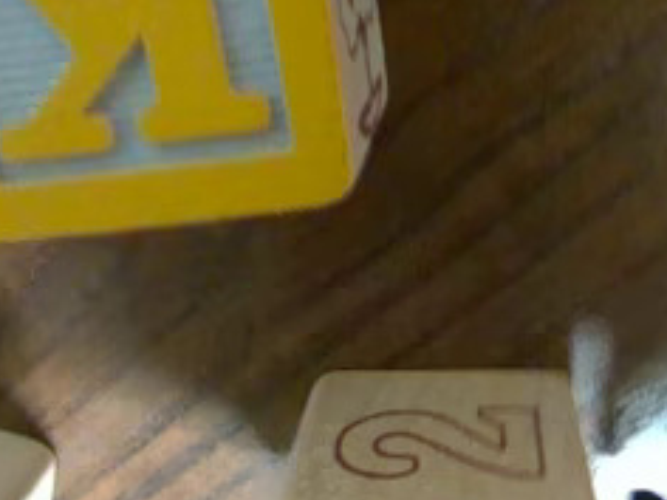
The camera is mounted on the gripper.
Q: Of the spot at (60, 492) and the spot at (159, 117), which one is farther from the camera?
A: the spot at (60, 492)
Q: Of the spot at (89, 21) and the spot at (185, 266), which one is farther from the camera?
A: the spot at (185, 266)
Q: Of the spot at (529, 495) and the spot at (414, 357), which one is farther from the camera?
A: the spot at (414, 357)
